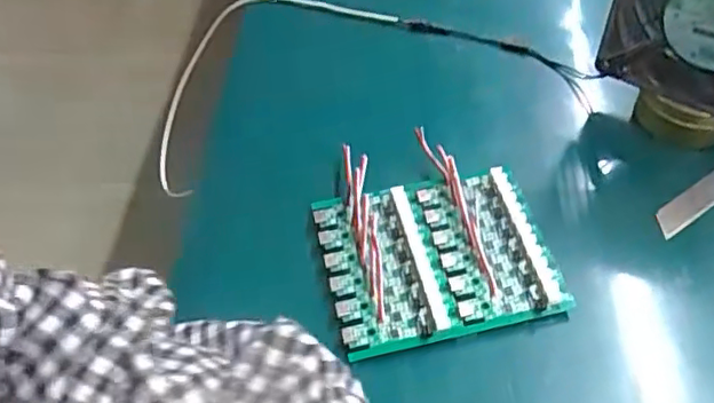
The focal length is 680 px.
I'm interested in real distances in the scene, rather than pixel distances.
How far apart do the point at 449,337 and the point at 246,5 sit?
1.065 feet

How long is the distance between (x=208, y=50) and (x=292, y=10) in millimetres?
89

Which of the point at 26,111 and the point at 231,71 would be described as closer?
the point at 231,71

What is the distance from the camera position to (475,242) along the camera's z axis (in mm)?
389

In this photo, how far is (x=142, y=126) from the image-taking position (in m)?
1.76

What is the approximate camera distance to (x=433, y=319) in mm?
359

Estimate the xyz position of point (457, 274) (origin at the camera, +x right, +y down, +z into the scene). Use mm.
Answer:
(56, 41, 378)

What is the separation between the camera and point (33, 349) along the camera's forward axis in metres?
0.28

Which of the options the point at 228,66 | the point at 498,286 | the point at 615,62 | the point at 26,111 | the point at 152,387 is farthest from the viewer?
the point at 26,111

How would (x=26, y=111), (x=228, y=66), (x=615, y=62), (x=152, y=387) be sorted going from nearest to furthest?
(x=152, y=387) < (x=615, y=62) < (x=228, y=66) < (x=26, y=111)

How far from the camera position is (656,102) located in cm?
42.7

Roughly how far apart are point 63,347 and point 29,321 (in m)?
0.02

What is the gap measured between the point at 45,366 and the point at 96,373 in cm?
1.9

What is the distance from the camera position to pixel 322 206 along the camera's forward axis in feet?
1.36

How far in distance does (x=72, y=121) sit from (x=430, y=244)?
1582mm

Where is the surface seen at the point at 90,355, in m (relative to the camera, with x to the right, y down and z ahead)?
(-0.109, 0.063, 0.286)

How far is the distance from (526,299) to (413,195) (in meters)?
0.09

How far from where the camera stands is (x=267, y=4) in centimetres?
54.2

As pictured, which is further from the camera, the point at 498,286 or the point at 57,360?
the point at 498,286

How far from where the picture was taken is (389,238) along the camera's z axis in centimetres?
39.1

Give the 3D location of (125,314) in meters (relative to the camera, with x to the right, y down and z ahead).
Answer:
(-0.101, 0.049, 0.304)

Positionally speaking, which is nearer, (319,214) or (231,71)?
(319,214)

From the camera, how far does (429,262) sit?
381 mm
